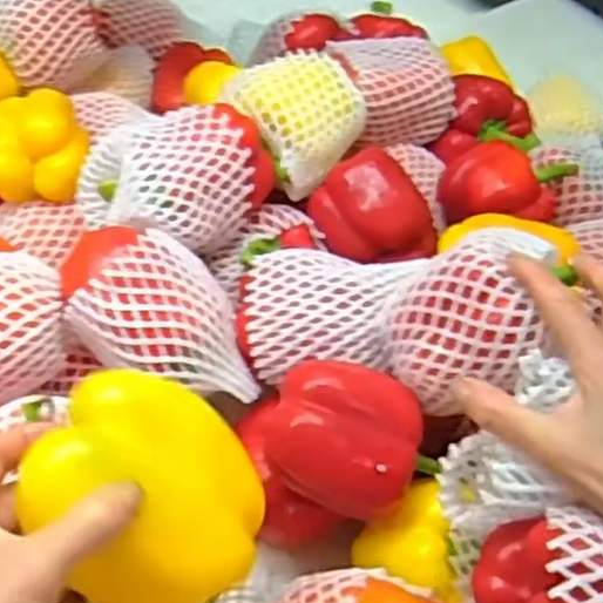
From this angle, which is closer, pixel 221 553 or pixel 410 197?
pixel 221 553

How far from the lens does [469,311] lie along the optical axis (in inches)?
18.11

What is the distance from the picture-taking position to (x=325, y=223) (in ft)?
2.018

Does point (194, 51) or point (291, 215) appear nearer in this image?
point (291, 215)

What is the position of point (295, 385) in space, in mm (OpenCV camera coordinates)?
(-4, 46, 480)

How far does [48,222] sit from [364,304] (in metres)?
0.242

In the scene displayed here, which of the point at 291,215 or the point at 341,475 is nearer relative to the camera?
the point at 341,475

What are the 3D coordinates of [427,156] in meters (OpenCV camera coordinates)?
(0.103, -0.119, 0.691)

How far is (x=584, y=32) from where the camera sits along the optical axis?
3.100ft

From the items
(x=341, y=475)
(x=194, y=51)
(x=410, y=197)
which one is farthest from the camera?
(x=194, y=51)

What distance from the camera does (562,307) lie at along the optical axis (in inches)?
17.04

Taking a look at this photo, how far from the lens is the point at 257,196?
1.952ft

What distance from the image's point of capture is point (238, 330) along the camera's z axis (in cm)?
51.8

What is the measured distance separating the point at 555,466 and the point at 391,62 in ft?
1.257

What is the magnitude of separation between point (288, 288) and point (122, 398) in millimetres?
164

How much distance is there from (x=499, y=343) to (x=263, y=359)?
0.467 ft

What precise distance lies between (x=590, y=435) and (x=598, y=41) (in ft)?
2.201

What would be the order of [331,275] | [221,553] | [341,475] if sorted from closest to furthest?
[221,553] → [341,475] → [331,275]

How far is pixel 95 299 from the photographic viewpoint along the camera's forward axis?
49.0 cm

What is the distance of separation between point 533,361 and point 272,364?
0.525 feet

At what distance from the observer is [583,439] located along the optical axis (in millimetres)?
398

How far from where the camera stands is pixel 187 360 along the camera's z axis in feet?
1.640

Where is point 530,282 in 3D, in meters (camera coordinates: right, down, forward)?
(0.120, -0.011, 0.450)
